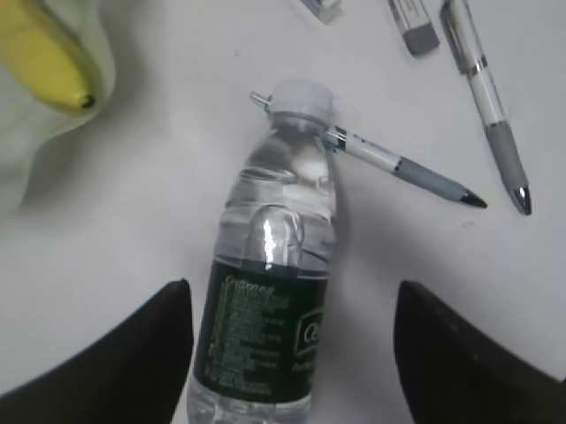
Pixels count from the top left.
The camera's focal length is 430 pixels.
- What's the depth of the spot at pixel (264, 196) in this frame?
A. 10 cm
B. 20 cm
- B
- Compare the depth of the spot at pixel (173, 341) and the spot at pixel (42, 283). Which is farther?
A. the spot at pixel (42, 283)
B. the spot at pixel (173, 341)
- A
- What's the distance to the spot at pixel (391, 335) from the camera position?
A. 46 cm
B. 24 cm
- B
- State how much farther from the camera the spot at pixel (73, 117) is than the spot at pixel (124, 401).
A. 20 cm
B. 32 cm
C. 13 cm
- C
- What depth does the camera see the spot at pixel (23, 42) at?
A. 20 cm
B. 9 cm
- A
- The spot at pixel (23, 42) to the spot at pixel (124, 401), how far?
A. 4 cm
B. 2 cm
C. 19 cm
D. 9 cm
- C
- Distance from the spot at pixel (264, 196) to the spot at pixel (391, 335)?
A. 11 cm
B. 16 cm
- A
